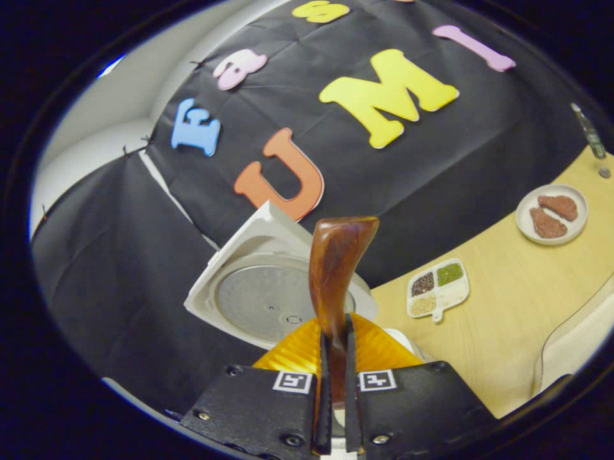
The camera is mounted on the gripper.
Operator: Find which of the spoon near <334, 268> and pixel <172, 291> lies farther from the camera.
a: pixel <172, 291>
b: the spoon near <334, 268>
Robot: a: pixel <172, 291>
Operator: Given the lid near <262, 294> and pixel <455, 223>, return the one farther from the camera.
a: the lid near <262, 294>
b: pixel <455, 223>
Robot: b: pixel <455, 223>
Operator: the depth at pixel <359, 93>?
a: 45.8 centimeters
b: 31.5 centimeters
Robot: a: 45.8 centimeters
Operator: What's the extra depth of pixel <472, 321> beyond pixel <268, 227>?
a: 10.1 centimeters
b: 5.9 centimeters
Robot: a: 10.1 centimeters
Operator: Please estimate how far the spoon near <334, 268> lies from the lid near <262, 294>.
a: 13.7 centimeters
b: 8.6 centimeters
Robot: a: 13.7 centimeters
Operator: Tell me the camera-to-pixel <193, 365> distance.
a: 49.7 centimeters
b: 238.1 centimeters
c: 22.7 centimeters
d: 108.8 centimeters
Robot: a: 49.7 centimeters
